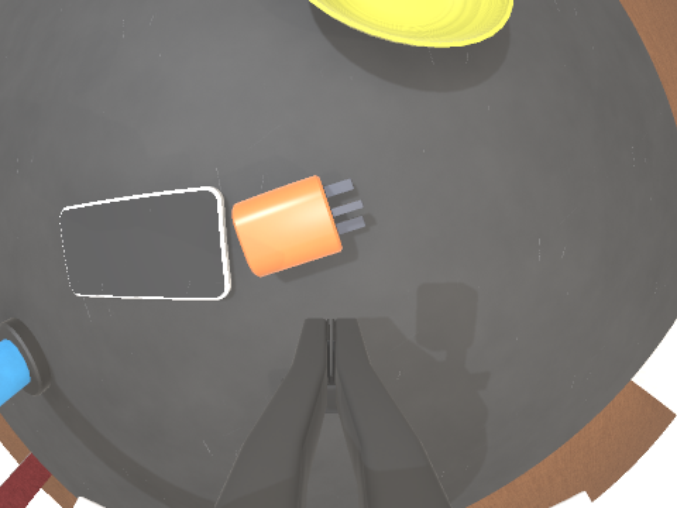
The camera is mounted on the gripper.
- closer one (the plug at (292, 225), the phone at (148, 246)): The plug
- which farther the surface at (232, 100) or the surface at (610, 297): The surface at (610, 297)
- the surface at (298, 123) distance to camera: 165 millimetres
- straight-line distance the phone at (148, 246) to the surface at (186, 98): 99 millimetres
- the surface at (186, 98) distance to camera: 157 millimetres
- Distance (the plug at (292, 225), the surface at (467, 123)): 129 millimetres
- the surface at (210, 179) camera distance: 169 millimetres
